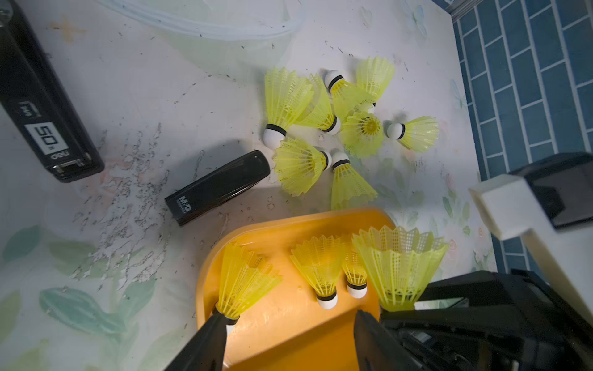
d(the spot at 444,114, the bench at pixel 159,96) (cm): 60.9
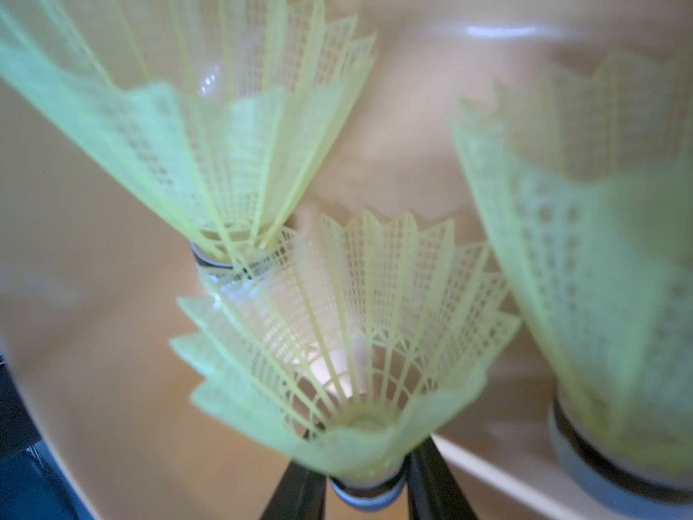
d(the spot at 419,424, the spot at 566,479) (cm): 5.1
